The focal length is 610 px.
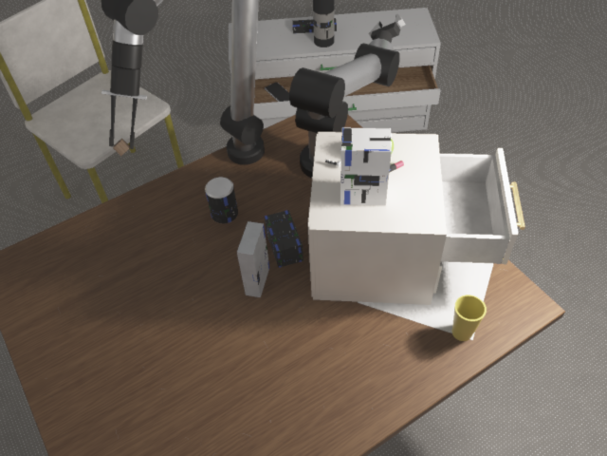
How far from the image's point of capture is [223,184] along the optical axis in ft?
5.186

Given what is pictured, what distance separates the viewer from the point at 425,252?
130.0 centimetres

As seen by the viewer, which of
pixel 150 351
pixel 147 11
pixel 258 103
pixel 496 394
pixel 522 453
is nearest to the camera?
pixel 147 11

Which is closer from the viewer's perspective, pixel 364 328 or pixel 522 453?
pixel 364 328

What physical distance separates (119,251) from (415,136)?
31.95 inches

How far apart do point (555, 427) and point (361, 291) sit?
1054mm

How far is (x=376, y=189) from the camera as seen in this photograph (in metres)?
1.266

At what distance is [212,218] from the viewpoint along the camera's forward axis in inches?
64.51

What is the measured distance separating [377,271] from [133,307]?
0.600m

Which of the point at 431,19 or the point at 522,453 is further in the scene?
the point at 431,19

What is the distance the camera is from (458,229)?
1414mm

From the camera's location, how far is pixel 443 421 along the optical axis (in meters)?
2.058

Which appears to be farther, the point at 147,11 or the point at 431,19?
the point at 431,19

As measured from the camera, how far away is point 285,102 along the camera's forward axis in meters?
2.562

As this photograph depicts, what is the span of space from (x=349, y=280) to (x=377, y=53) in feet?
2.322

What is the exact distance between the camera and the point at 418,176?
135.5 cm

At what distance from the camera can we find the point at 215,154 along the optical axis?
1812 millimetres

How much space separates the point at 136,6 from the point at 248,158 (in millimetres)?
576

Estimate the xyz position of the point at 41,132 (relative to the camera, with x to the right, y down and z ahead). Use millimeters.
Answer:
(-1017, -370, 2369)

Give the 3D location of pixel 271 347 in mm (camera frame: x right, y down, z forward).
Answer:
(-73, 273, 1402)

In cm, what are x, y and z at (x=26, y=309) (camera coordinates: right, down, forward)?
(-67.8, 19.8, 149.3)

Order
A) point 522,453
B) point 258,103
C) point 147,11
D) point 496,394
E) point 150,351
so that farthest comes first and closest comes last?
point 258,103
point 496,394
point 522,453
point 150,351
point 147,11

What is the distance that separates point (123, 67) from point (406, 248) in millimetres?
732
